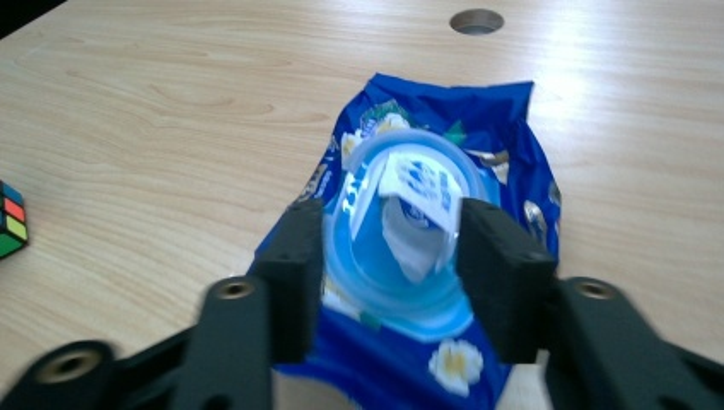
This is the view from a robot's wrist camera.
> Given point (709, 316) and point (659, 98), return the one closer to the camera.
point (709, 316)
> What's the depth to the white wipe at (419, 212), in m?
0.152
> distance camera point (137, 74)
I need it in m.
0.368
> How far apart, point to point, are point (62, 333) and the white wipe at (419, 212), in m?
0.210
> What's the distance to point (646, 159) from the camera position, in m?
0.230
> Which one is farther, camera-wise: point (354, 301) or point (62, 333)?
point (62, 333)
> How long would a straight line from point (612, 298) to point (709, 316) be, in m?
0.163
